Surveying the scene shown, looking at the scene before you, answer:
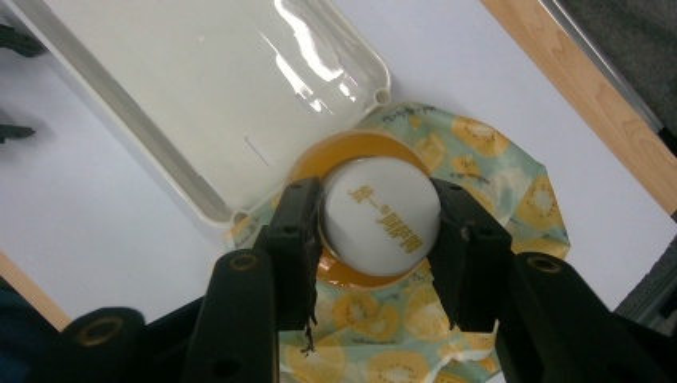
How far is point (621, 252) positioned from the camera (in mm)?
368

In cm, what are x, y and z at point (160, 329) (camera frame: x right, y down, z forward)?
(-3.3, 2.6, 6.4)

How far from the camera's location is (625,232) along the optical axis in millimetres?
370

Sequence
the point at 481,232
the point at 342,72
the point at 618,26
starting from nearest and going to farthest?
the point at 481,232 < the point at 342,72 < the point at 618,26

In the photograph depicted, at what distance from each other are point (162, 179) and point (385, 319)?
9.16 inches

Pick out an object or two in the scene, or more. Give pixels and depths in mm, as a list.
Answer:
- tray (120, 102): 310 mm
- white cap (382, 216): 93 mm

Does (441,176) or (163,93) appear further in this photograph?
(163,93)

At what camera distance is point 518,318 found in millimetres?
71

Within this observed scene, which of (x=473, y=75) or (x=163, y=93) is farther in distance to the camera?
(x=473, y=75)

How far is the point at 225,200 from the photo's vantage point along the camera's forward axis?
1.045ft

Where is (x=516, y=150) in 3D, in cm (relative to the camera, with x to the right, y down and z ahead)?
(13.6, -3.1, 26.3)

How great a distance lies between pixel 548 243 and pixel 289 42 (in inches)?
11.06

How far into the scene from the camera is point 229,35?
325 millimetres

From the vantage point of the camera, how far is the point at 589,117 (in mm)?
392

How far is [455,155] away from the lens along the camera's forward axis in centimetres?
29.4

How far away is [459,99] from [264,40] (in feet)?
0.663

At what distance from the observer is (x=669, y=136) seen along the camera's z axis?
1.078 meters

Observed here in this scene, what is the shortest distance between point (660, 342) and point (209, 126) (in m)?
0.324
